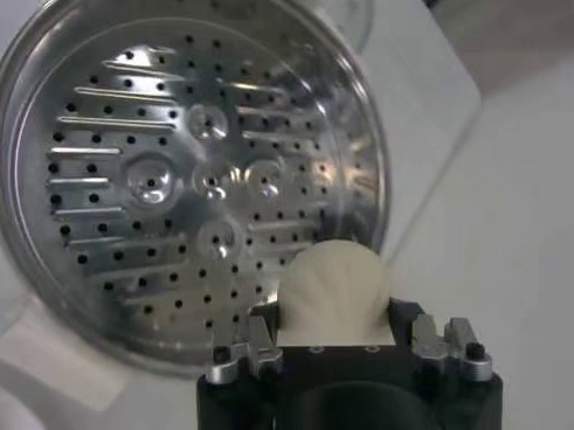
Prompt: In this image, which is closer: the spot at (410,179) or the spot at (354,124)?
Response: The spot at (354,124).

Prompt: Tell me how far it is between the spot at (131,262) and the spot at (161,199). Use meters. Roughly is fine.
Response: Approx. 0.06 m.

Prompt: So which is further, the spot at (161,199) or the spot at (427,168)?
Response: The spot at (427,168).

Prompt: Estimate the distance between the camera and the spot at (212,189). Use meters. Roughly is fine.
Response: Approx. 0.35 m.

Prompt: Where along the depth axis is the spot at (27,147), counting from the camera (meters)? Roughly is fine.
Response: Approx. 0.28 m.

